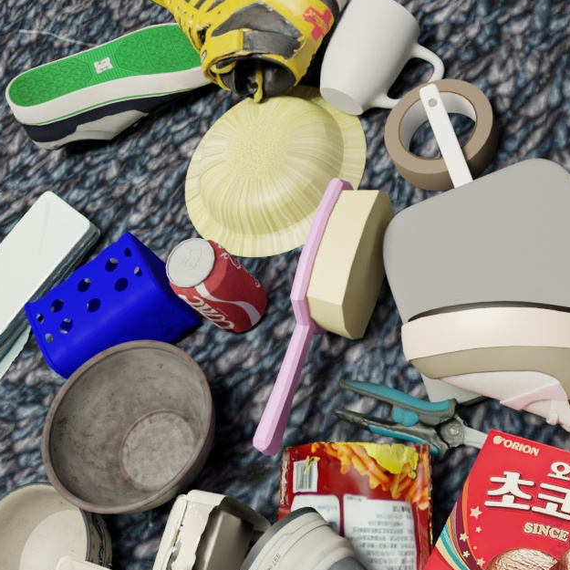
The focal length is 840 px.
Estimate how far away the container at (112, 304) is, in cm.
73.9
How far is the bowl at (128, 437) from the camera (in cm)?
68.6
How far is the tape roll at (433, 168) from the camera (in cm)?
72.0
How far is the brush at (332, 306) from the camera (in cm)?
65.9
